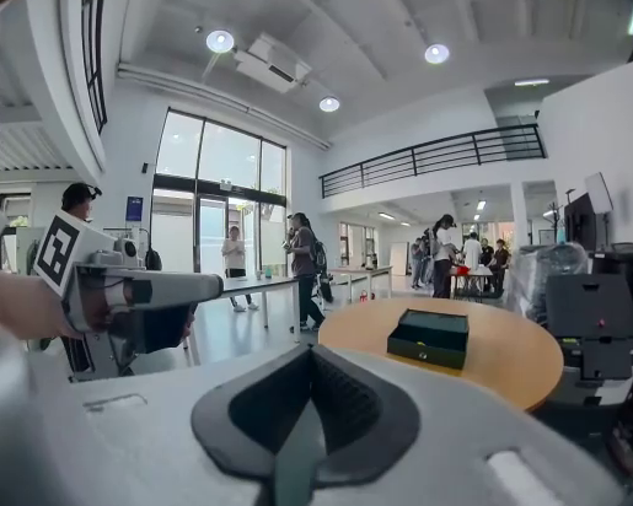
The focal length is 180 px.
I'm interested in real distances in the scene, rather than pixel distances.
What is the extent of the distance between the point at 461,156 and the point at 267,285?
188.87 inches

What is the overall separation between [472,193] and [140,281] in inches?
219.71

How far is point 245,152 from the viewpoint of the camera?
4276 millimetres

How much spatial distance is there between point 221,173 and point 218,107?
1.663 meters

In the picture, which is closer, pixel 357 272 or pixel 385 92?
pixel 357 272

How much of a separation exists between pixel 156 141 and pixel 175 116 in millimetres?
926

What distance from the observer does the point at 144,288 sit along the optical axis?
4.55 inches

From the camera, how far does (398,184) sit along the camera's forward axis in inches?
169.34

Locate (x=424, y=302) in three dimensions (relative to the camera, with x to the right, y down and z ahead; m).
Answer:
(0.660, 0.304, 1.029)

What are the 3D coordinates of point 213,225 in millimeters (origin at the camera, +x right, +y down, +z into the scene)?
(-2331, -623, 3842)

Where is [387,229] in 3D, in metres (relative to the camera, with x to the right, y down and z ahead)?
(3.029, -1.013, 7.587)

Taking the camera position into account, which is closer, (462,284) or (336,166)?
(462,284)

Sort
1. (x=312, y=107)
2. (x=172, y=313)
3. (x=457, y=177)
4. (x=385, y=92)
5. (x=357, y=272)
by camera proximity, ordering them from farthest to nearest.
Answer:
(x=312, y=107), (x=385, y=92), (x=457, y=177), (x=357, y=272), (x=172, y=313)

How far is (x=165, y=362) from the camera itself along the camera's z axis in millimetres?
1322

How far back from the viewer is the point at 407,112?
3953mm

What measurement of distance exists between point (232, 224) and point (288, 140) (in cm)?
294.2

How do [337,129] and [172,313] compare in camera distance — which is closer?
[172,313]

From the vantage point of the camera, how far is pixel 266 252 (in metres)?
4.816

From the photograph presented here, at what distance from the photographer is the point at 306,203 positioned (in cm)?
541.1

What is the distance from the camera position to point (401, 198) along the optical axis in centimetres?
438.1

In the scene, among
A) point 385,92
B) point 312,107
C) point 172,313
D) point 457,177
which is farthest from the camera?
point 312,107

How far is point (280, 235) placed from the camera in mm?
5147

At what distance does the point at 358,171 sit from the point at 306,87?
9.037ft
